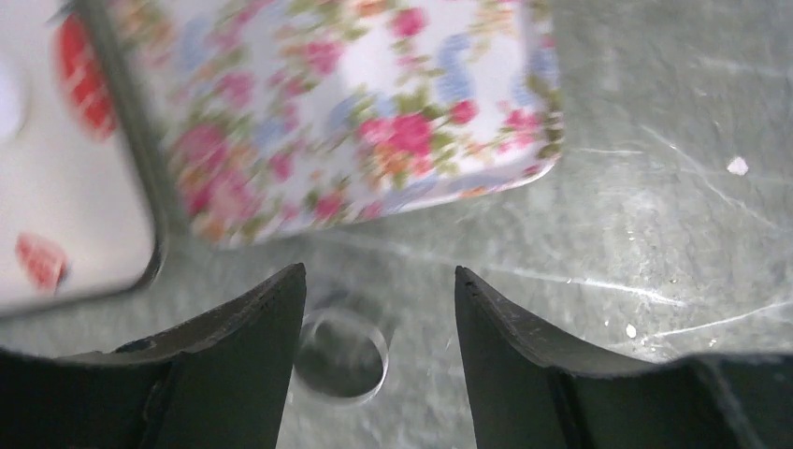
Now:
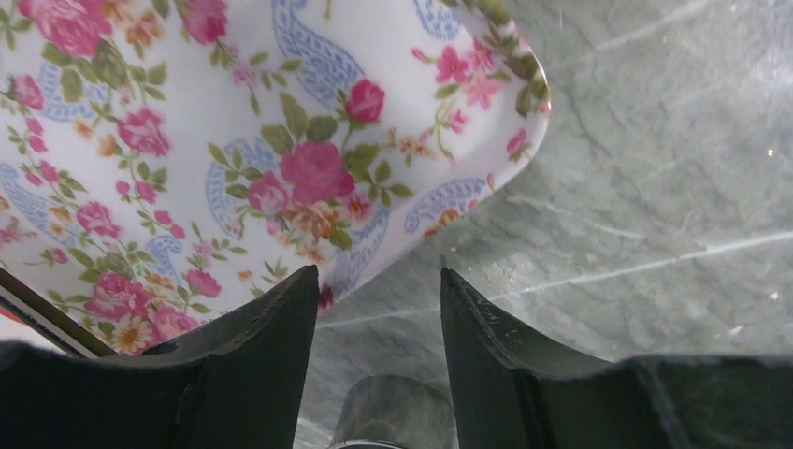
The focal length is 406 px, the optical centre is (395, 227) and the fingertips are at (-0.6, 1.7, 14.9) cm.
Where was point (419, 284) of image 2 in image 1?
[423, 236]
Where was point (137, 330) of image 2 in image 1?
[199, 177]
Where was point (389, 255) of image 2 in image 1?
[429, 201]
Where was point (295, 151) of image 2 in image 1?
[409, 117]
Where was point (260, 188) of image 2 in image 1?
[371, 126]
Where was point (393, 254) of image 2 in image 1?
[432, 202]
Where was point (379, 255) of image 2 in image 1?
[419, 200]
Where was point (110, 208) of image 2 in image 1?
[256, 84]
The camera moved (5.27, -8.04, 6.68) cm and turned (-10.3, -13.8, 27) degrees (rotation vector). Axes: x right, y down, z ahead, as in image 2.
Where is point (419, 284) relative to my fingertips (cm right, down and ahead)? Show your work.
Match in image 1: (423, 236)
Lens distortion: small
Without the rotation = (423, 236) rotated by (10.3, 13.8, -27) degrees = (506, 125)
Disparity in y = 125 - 284 = -159 px
Pixels from centre = 125 - 227 = -102 px
Depth = (focal length · move down - pixels from centre · move ahead) / disparity = (406 · (-8.04) - (-102) · 6.68) / (-159) = (-3264.24 - (-681.36)) / (-159) = -2582.88 / (-159) = 16.2 cm
Right of the camera = (x - centre x) · depth / focal length = (419 - 395) · 16.2 / 406 = 1.0 cm
Down from the camera = (y - centre y) · depth / focal length = (284 - 227) · 16.2 / 406 = 2.3 cm
From the fingertips = (right, down, depth) - fingertips = (1.0, 2.3, 16.2) - (-0.6, 1.7, 14.9) = (1.6, 0.6, 1.3) cm
Between the fingers? maybe
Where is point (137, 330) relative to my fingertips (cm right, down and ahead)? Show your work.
Match in image 1: (199, 177)
Lens distortion: small
Without the rotation = (199, 177) rotated by (10.3, 13.8, -27) degrees = (286, 178)
Disparity in y = 178 - 330 = -152 px
Pixels from centre = 178 - 227 = -49 px
Depth = (focal length · move down - pixels from centre · move ahead) / disparity = (406 · (-8.04) - (-49) · 6.68) / (-152) = (-3264.24 - (-327.32)) / (-152) = -2936.92 / (-152) = 19.3 cm
Right of the camera ≈ -12.4 cm
Down from the camera ≈ 5.0 cm
From the fingertips = (right, down, depth) - fingertips = (-12.4, 5.0, 19.3) - (-0.6, 1.7, 14.9) = (-11.8, 3.3, 4.4) cm
Between the fingers? no
